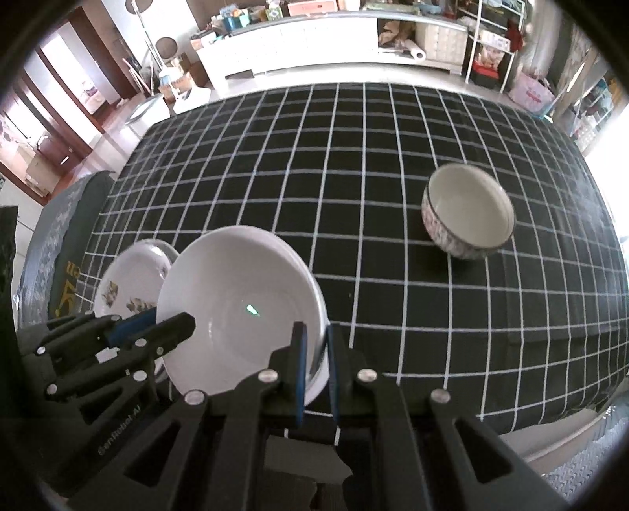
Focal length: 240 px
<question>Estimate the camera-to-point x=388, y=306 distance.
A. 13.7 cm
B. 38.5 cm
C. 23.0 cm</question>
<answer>C. 23.0 cm</answer>
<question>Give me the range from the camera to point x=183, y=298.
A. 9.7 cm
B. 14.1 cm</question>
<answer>B. 14.1 cm</answer>
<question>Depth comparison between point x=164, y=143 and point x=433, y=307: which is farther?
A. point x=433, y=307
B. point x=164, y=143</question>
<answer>B. point x=164, y=143</answer>
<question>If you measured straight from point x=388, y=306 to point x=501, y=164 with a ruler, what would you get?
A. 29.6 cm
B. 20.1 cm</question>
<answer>A. 29.6 cm</answer>
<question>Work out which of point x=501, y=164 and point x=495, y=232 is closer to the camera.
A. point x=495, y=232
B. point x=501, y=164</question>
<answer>A. point x=495, y=232</answer>
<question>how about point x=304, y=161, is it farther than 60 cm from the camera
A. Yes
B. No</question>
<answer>B. No</answer>
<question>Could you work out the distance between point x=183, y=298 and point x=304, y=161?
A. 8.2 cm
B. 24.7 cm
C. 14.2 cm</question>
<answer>B. 24.7 cm</answer>
